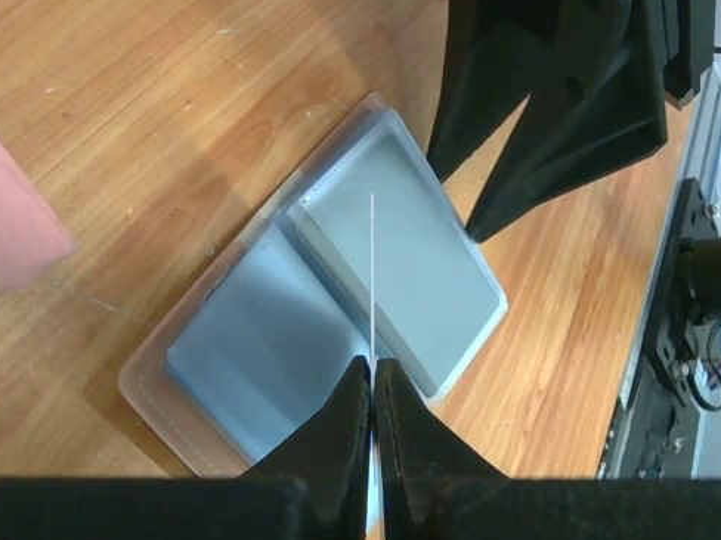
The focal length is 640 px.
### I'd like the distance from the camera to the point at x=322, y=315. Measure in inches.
8.3 inches.

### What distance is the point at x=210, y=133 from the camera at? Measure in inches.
8.0 inches.

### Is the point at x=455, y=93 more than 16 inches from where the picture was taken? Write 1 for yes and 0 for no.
0

